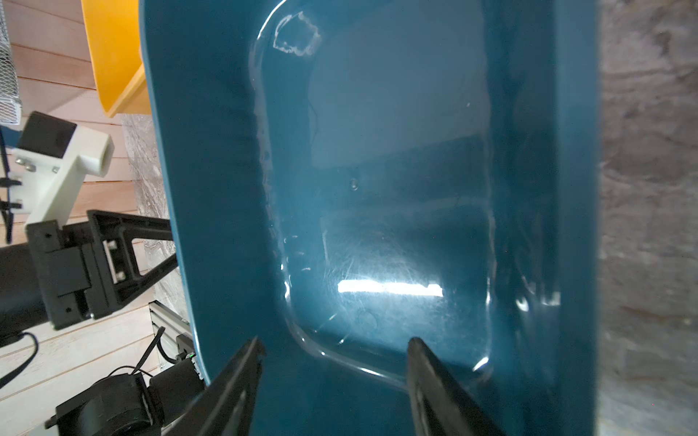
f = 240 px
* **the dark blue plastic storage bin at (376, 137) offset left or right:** right by 2.1 cm
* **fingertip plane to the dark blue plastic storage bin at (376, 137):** 7.6 cm
